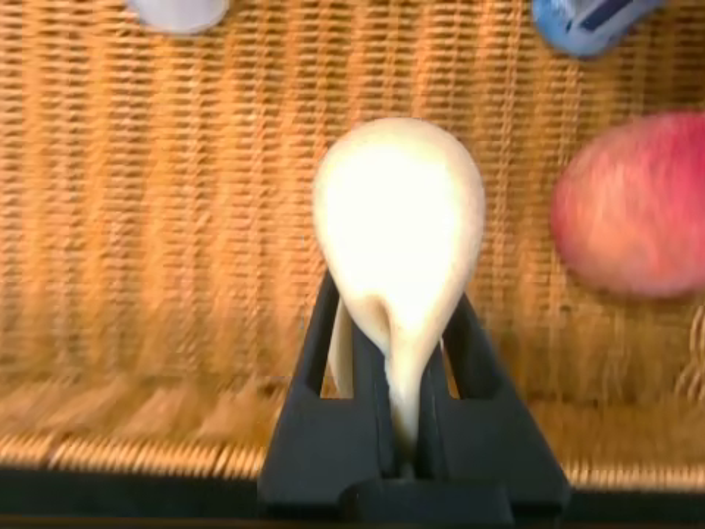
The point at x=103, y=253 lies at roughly 21.5 centimeters from the camera.
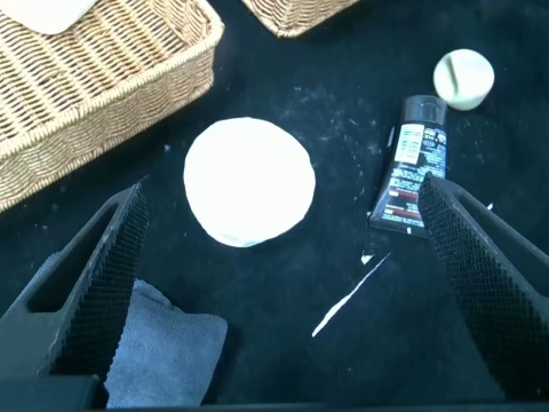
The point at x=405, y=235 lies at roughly 35.0 centimeters from the camera.
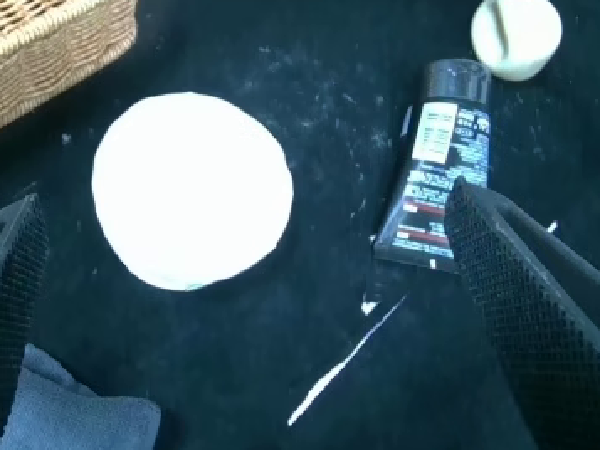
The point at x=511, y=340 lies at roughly 10.5 centimeters from the camera.
